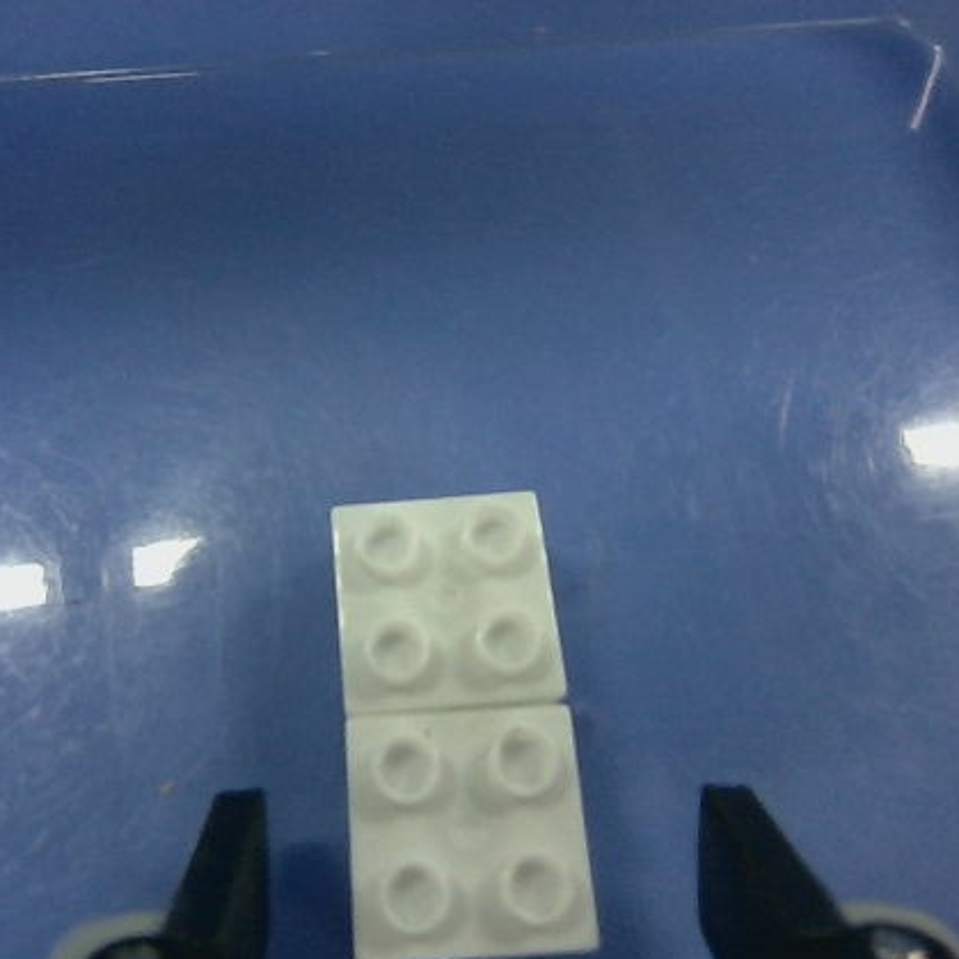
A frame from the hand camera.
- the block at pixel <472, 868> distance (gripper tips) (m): 0.019
